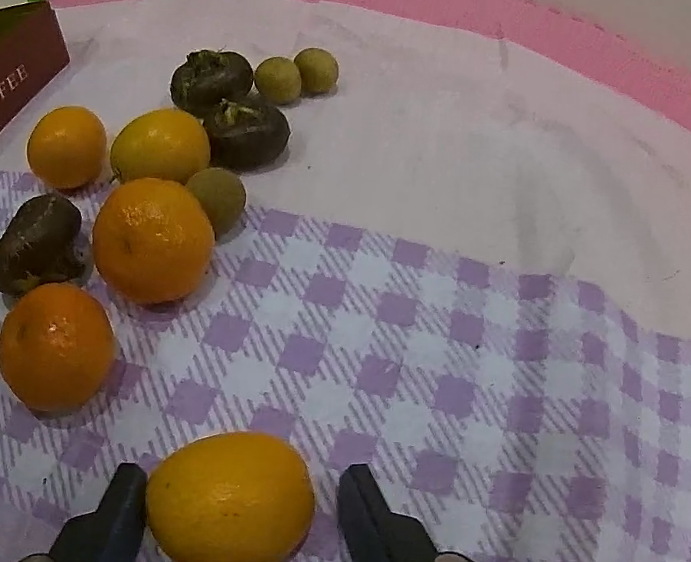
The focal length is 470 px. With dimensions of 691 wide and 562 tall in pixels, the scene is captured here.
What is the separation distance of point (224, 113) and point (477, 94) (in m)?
0.154

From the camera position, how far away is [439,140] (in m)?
0.226

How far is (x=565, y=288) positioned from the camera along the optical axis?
0.171m

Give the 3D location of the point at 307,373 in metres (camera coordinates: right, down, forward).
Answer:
(-0.012, 0.029, 0.145)

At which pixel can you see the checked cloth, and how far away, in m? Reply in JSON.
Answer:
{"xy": [514, 371], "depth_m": 0.155}

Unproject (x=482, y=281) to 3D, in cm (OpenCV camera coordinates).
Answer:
(5.3, -0.1, 17.6)

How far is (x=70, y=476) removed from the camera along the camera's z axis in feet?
0.373

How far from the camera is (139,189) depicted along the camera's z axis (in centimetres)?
13.7

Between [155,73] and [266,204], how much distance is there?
139 millimetres

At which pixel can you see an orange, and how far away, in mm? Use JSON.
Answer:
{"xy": [230, 503], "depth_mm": 89}

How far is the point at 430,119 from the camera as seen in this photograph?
0.777 ft

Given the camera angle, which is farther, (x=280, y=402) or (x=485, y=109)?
(x=485, y=109)

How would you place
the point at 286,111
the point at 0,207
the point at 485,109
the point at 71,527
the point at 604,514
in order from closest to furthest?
the point at 71,527
the point at 604,514
the point at 0,207
the point at 286,111
the point at 485,109

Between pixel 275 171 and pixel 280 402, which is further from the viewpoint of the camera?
pixel 275 171

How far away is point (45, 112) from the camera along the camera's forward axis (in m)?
0.226

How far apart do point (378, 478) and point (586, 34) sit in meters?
0.458

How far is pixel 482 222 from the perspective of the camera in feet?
0.638

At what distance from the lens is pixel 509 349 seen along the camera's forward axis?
0.525 ft

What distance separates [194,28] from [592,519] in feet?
1.152
